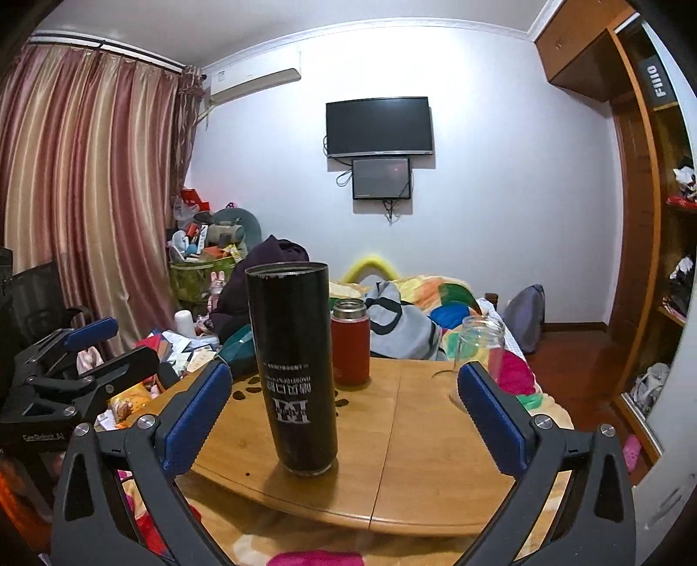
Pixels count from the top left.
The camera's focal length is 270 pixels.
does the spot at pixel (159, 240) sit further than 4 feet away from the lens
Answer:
yep
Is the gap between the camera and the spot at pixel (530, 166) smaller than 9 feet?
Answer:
yep
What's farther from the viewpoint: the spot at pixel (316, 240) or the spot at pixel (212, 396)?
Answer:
the spot at pixel (316, 240)
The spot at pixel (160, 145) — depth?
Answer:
5.4 feet
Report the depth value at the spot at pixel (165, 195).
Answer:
5.9 feet
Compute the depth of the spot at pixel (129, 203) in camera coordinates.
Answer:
4.6 feet
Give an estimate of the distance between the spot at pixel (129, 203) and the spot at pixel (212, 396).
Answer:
6.8 feet
